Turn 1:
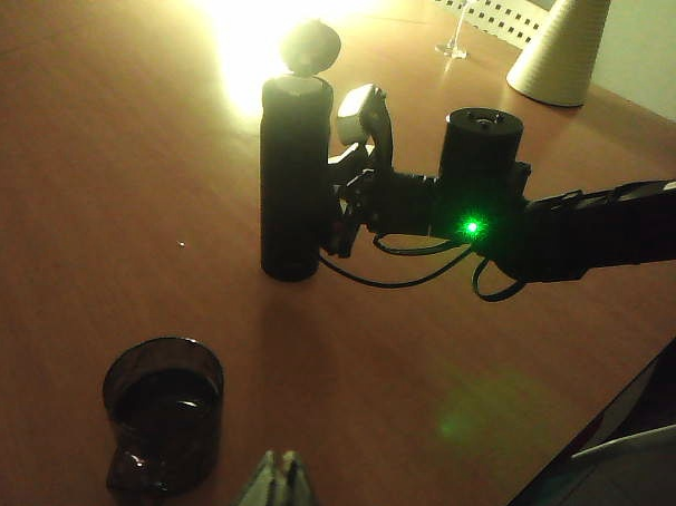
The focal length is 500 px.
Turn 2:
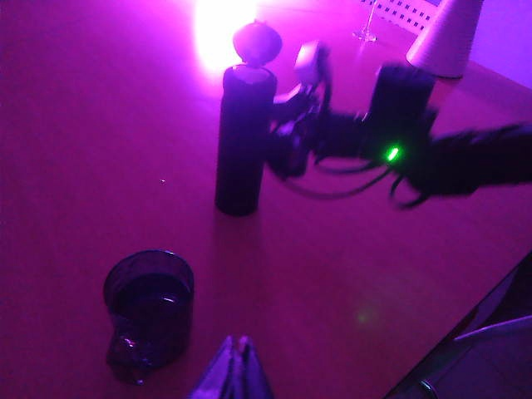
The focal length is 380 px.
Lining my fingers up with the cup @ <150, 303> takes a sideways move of 124 millimetres left.
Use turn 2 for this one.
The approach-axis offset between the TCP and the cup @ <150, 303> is 234 millimetres.
